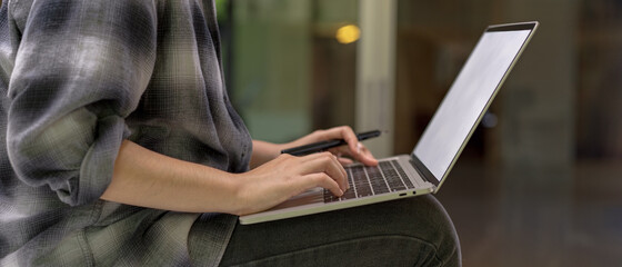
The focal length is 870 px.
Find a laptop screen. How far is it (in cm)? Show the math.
Position in the image: (470, 97)
Edge pixels: (427, 167), (515, 25)
Size in the image = sqrt((515 - 427)^2 + (167 - 25)^2) = 167 px
Real size ≈ 18.2 cm
Distance from the camera = focal length * real size / size in the image = 870 * 18.2 / 167 = 94.8 cm
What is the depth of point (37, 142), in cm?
71.0
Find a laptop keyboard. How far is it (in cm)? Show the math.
Position in the image: (372, 180)
Edge pixels: (324, 193), (405, 174)
Size in the image = sqrt((405 - 324)^2 + (193 - 174)^2) = 83 px
Real size ≈ 8.9 cm
Distance from the camera = focal length * real size / size in the image = 870 * 8.9 / 83 = 93.3 cm
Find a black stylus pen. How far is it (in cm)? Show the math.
Position in the image: (327, 144)
Edge pixels: (281, 152), (381, 132)
Size in the image = sqrt((381 - 281)^2 + (152 - 132)^2) = 102 px
Real size ≈ 12.2 cm
Distance from the camera = focal length * real size / size in the image = 870 * 12.2 / 102 = 104.1 cm
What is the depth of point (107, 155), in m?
0.719
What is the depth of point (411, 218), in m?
0.831
